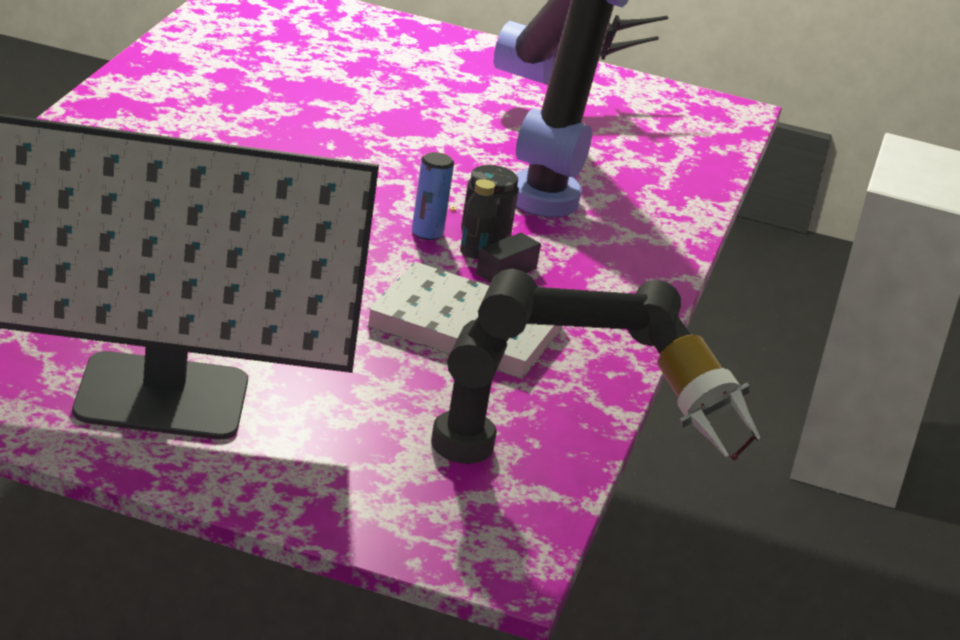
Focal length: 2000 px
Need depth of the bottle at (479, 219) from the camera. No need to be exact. 3.1 m
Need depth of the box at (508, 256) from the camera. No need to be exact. 3.1 m
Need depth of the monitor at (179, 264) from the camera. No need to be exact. 2.6 m
